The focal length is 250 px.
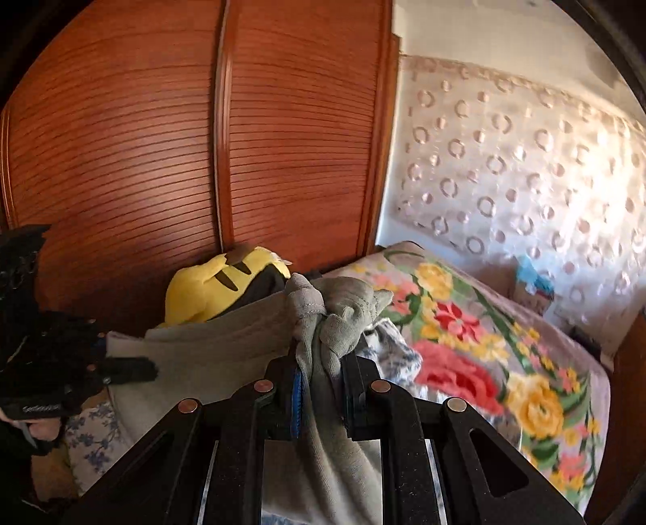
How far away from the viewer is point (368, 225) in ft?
4.14

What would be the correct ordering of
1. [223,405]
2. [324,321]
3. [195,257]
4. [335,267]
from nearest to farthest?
[223,405]
[324,321]
[195,257]
[335,267]

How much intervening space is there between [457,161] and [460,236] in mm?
580

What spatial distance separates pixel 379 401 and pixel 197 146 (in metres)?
0.75

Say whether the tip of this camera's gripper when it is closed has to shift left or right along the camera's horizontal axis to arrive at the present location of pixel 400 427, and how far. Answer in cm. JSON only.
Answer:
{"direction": "right", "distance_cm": 2.1}

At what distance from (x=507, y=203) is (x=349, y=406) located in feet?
6.15

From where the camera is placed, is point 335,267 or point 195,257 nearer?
point 195,257

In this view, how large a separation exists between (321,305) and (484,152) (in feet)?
6.18

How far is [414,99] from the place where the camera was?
60.83 inches

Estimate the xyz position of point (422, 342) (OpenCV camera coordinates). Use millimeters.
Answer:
(320, 209, 728)

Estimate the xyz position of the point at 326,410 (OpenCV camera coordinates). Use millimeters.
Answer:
(2, 55, 93)

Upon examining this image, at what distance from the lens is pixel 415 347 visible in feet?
2.31

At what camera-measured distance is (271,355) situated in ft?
0.48

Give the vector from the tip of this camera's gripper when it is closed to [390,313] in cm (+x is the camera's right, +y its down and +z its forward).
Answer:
(23.3, 8.9, 69.5)

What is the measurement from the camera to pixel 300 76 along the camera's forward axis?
0.63 metres

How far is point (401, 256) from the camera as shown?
3.853ft

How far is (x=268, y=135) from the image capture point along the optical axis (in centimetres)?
68.8

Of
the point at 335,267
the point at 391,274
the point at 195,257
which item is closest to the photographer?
the point at 195,257

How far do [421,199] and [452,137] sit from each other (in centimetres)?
58.6

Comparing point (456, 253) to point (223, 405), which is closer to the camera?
point (223, 405)

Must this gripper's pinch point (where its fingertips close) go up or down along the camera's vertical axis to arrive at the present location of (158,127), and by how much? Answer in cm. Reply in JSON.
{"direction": "up", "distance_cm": 43.0}

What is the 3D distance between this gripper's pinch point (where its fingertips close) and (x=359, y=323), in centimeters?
3.1

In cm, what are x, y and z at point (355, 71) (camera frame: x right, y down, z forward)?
(13.3, -80.2, 73.4)

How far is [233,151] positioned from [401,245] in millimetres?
969

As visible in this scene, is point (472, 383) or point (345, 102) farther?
point (345, 102)

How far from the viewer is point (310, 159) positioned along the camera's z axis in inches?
33.03

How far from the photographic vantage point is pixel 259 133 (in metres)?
0.66
